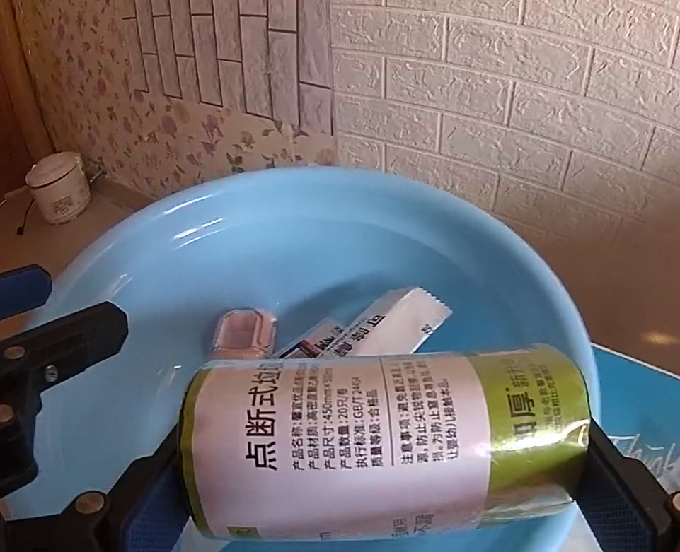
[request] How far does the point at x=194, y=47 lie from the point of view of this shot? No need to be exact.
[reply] That's 798 mm.
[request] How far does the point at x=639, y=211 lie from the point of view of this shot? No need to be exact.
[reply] That's 499 mm.
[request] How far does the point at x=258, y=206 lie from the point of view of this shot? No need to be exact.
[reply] That's 256 mm.
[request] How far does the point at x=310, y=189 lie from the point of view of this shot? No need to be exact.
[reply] That's 254 mm.
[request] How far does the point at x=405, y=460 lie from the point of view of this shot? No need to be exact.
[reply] That's 83 mm.
